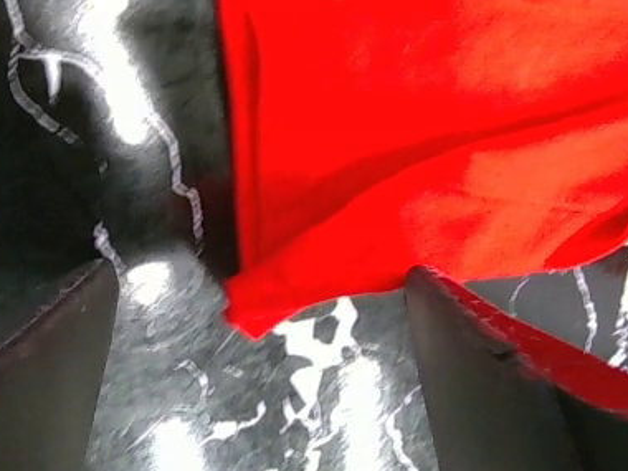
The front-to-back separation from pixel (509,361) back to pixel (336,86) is 2.3 inches.
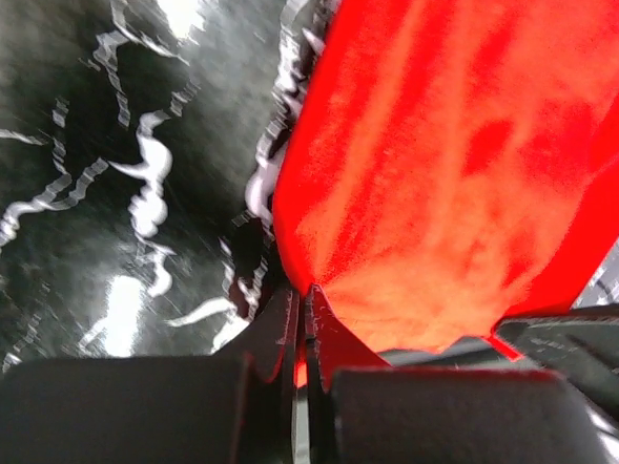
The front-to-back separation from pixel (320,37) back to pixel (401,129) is 1.2 inches.
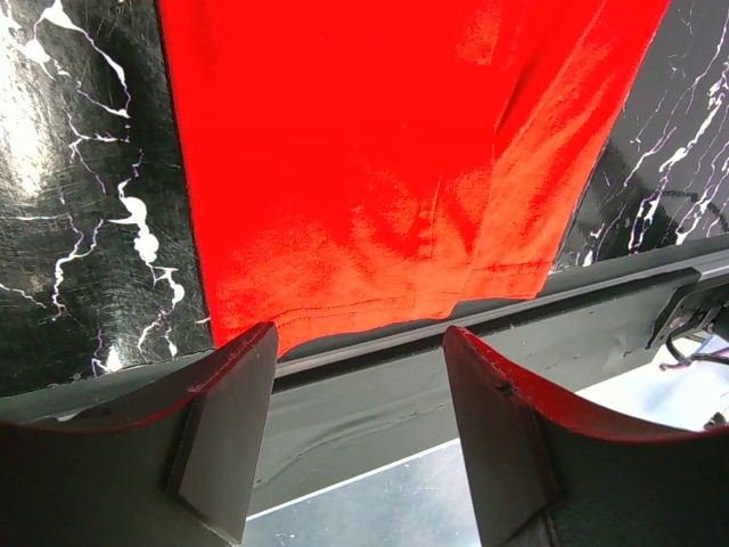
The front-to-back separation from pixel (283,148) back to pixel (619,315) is 8.3 inches.
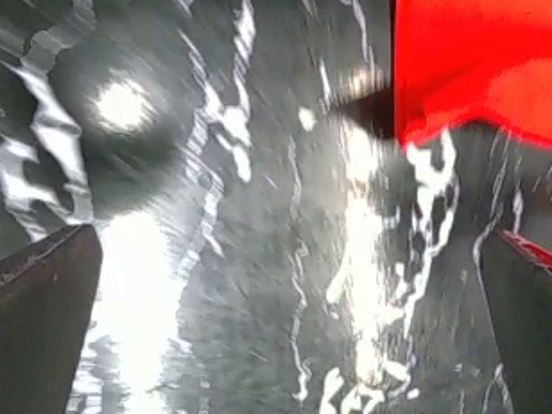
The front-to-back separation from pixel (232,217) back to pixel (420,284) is 1.7 inches.
